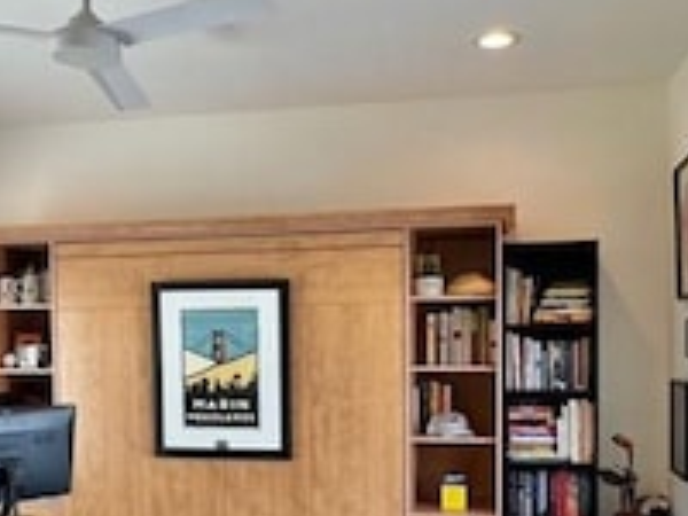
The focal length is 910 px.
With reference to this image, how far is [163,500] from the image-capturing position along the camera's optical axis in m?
4.12

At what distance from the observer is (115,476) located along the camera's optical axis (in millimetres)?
4173

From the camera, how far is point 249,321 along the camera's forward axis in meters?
4.12

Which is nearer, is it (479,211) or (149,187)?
(479,211)

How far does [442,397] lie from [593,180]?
1252 mm

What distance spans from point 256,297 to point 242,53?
3.42ft

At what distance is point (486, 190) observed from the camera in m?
4.52

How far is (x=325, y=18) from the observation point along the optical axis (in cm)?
343

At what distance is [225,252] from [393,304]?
814mm

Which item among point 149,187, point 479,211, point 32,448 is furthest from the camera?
point 149,187

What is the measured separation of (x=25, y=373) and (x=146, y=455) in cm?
81

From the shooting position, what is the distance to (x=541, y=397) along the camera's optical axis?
14.0ft

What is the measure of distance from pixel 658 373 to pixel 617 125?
118cm

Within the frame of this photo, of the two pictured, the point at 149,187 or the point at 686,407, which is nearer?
the point at 686,407

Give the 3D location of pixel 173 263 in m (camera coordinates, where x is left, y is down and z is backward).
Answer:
(0.80, 0.05, -4.24)

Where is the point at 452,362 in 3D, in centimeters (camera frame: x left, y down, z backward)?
(-50, 51, -421)

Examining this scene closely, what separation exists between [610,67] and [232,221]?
70.3 inches

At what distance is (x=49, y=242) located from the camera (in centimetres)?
438

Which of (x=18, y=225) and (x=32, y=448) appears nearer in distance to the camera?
(x=32, y=448)

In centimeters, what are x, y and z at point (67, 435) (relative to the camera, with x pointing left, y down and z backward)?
(104, 67, -330)

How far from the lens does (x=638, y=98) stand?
4.43 m

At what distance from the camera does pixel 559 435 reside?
4.16 m

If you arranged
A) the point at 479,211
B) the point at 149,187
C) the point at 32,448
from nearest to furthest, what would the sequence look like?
the point at 32,448
the point at 479,211
the point at 149,187
